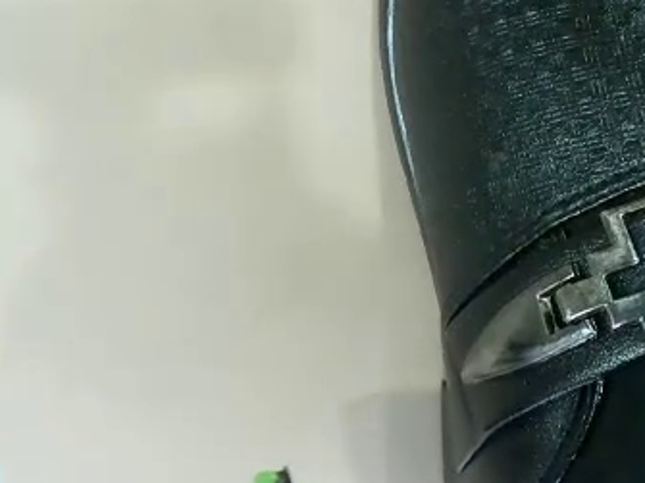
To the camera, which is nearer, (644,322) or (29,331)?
(644,322)

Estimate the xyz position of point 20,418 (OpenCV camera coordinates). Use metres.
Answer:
(-0.081, 0.045, 0.169)

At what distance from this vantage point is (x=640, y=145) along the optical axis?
0.10m

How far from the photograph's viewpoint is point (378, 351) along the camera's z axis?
175 mm

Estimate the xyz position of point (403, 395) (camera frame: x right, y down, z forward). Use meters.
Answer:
(0.021, 0.041, 0.180)

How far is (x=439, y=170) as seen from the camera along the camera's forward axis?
0.13 m

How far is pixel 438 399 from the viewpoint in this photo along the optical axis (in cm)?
18.2

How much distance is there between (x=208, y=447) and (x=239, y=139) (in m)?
0.08

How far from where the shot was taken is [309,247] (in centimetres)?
16.5

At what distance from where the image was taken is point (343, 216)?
0.16 m

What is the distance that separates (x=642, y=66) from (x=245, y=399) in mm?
123

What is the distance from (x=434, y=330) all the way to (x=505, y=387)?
69mm

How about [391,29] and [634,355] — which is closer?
[634,355]

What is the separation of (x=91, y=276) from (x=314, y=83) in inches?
2.71

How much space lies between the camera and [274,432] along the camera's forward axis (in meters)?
0.18

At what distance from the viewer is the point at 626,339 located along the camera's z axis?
0.304ft

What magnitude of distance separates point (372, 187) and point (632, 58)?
0.239 ft

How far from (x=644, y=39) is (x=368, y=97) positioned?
0.07 metres

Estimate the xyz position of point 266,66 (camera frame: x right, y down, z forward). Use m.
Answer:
(-0.013, -0.039, 0.151)

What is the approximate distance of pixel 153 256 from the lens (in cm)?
16.1

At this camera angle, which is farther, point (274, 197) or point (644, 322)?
point (274, 197)
